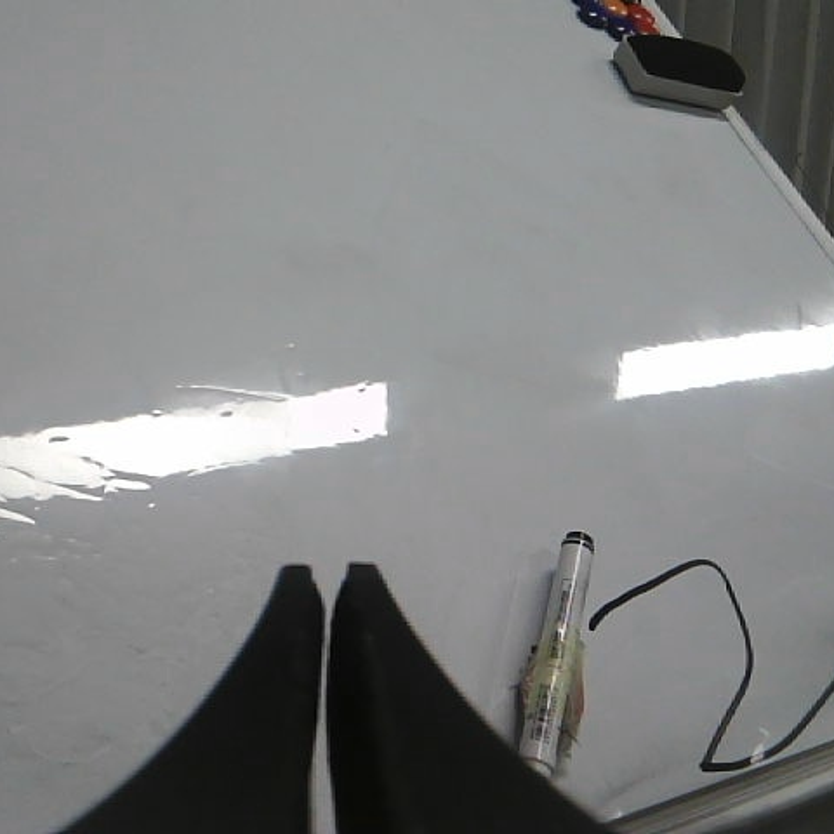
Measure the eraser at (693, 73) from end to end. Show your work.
True span ≈ 12.1 cm
Edges: (612, 57), (745, 84)
Apparent span = √((745 − 612)² + (84 − 57)²) = 136 px
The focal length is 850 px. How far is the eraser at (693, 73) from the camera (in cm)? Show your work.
Depth = focal length × true span / apparent span = 850 × 12.1 / 136 = 75.6 cm
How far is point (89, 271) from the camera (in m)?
0.423
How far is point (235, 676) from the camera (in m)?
0.084
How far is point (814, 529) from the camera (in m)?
0.505
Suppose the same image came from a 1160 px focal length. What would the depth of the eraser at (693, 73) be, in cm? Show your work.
Depth = focal length × true span / apparent span = 1160 × 12.1 / 136 = 103.2 cm
